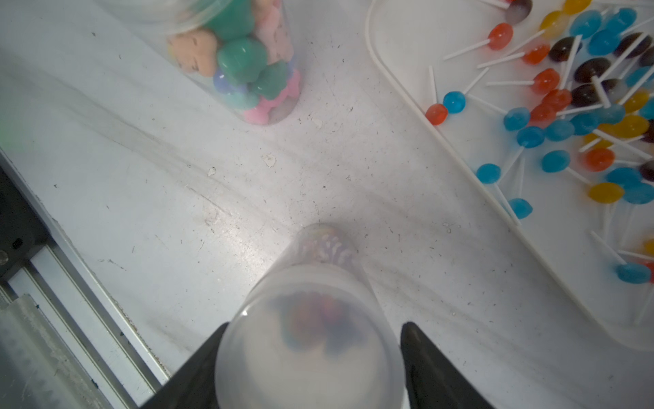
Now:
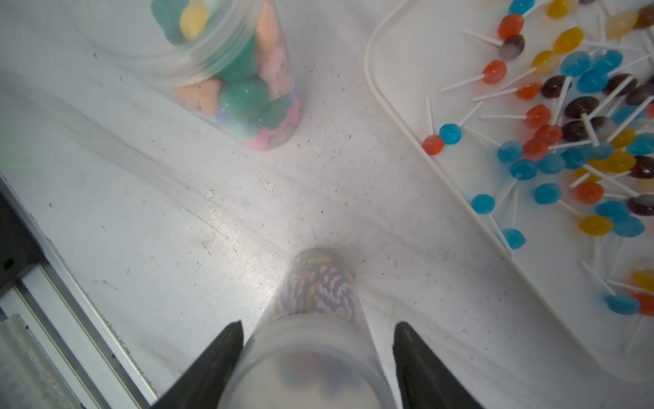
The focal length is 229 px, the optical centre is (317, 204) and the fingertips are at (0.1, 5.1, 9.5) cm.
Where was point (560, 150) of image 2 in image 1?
[569, 116]
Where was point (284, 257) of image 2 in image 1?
[287, 233]
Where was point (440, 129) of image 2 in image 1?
[444, 97]
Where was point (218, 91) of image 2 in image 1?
[215, 50]
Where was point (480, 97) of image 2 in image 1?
[485, 64]
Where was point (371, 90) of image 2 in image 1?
[372, 58]
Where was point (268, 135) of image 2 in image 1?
[269, 107]
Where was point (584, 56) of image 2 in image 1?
[595, 16]
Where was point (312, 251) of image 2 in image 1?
[314, 226]
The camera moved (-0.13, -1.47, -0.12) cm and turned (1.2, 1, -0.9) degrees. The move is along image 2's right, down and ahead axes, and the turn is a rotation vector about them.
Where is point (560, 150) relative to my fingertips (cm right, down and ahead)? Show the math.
In image 1: (569, 116)
Lens distortion: small, but non-square pixels can throw off triangulation
Estimated depth ≈ 16.4 cm
Right of the camera ≈ 17.4 cm
Down from the camera ≈ -3.6 cm
From the fingertips = (right, down, depth) - fingertips = (17.4, -3.6, 16.4) - (0.1, 5.1, 9.5) = (17.3, -8.7, 6.9) cm
Would the fingertips close on that exact spot? no
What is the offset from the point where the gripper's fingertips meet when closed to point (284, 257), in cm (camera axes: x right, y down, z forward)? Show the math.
In image 1: (287, 233)
Lens distortion: small, but non-square pixels can throw off triangulation
Estimated depth ≈ 18.4 cm
Right of the camera ≈ -2.6 cm
Down from the camera ≈ 4.0 cm
From the fingertips = (right, down, depth) - fingertips = (-2.6, 4.0, 18.4) - (0.1, 5.1, 9.5) = (-2.7, -1.1, 8.9) cm
Would the fingertips close on that exact spot? no
